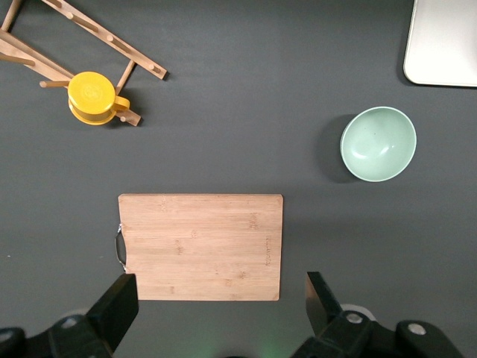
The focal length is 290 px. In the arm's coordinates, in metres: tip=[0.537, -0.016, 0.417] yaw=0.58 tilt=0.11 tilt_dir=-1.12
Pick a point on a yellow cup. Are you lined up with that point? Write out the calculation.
Yellow cup: at (93, 101)
Going straight down, the gripper lands at: (238, 170)
Gap right in the picture: about -0.220 m
Gap up in the picture: about 0.132 m
Picture right, in the arm's axes = (cos(yaw), sin(yaw)) = (cos(0.58), sin(0.58)) = (0.836, 0.548)
Picture up, in the arm's axes = (-sin(yaw), cos(yaw)) = (-0.548, 0.836)
Move = gap right * picture right + gap up * picture up = -0.220 * (0.836, 0.548) + 0.132 * (-0.548, 0.836) = (-0.256, -0.010) m
New position = tip + move = (0.537, -0.016) + (-0.256, -0.010) = (0.281, -0.026) m
Length of the move = sqrt((-0.256)^2 + (-0.010)^2) = 0.256 m
Lined up (within 0.02 m)? 0.256 >= 0.02, so no
